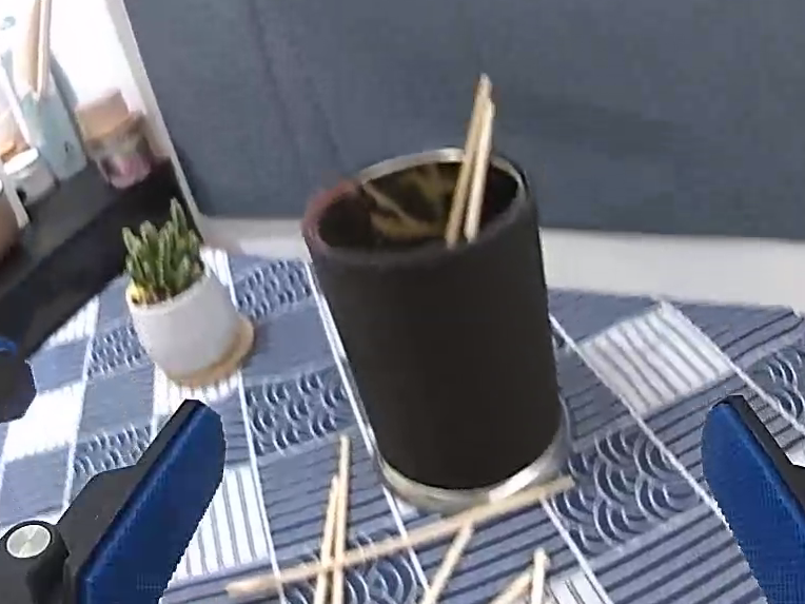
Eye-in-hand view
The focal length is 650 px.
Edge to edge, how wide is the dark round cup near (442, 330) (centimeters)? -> 9.6
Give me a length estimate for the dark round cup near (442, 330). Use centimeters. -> 18.7
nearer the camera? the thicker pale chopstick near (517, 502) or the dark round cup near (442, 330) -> dark round cup
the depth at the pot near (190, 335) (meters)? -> 0.437
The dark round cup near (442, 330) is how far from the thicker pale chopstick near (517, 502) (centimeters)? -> 12.3
